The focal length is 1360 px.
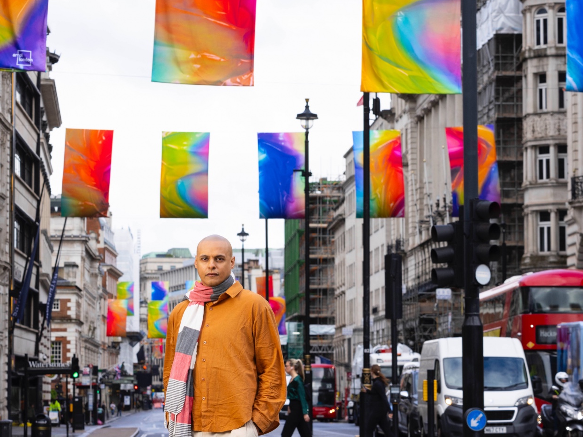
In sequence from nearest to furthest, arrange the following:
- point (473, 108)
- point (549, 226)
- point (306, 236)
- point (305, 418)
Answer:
point (473, 108) < point (305, 418) < point (306, 236) < point (549, 226)

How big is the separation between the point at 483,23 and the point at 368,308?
143ft

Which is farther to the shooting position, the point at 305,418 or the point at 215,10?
the point at 305,418

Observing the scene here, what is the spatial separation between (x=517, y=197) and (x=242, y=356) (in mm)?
63832

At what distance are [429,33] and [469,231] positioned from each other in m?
3.73

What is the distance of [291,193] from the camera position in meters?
32.9

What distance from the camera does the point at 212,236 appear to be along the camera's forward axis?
7.38 m

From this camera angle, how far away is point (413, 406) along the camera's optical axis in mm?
35850

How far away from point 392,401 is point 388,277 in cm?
560

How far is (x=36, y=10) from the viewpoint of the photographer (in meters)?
18.9

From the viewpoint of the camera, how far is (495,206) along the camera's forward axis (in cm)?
1611

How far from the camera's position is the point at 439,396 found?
31301 mm

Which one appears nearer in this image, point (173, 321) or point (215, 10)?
point (173, 321)

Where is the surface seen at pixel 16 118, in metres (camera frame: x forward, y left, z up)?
(67.34, 13.72, 4.99)

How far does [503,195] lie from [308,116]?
35.0 m

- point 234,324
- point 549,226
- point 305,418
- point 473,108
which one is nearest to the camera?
point 234,324

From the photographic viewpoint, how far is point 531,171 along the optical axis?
63.9 meters

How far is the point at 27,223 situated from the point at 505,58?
26862 millimetres

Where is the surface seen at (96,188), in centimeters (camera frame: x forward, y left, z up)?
(3073, 443, 69)

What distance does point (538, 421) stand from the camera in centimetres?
3267

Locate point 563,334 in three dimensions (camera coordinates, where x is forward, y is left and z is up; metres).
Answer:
(34.80, -6.89, -2.94)

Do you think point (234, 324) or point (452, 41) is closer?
point (234, 324)

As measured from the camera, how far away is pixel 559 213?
64054mm
